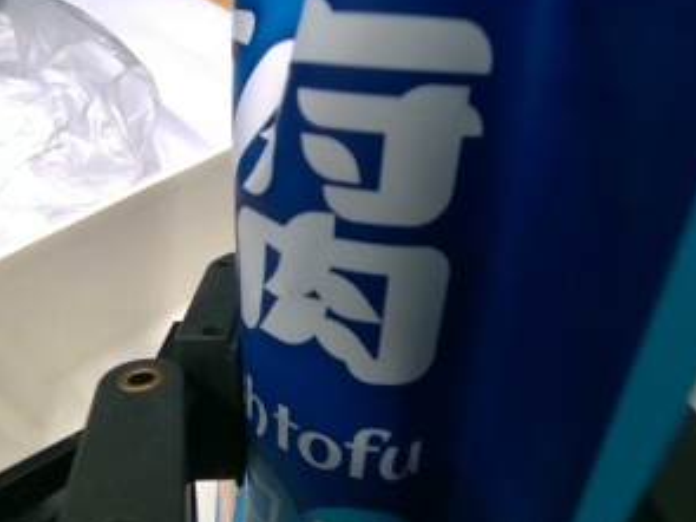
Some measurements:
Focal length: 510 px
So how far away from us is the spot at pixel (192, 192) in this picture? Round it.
9 in.
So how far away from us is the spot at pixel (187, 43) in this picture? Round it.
18 in.
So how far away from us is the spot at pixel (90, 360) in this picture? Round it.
9 in.
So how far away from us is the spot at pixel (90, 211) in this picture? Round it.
8 in.
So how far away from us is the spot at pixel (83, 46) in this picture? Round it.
11 in.
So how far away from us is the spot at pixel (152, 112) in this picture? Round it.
11 in.
